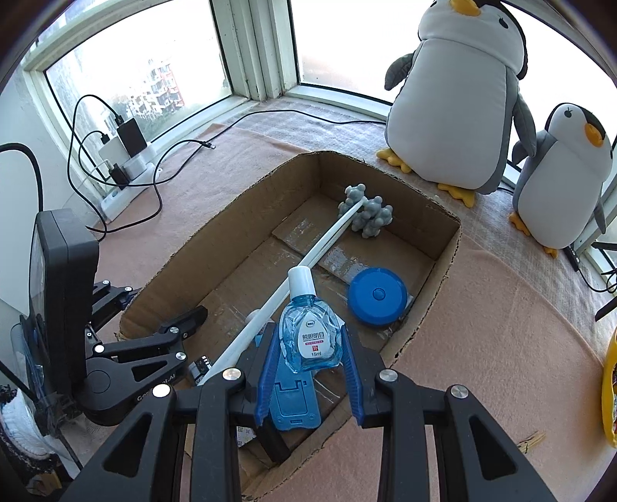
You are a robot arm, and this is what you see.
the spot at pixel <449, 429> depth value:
5.2cm
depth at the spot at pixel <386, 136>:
28.8cm
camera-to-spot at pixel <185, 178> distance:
32.4cm
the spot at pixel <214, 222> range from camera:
18.8cm
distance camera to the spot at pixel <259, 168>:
31.1cm
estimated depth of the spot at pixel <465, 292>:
20.1cm
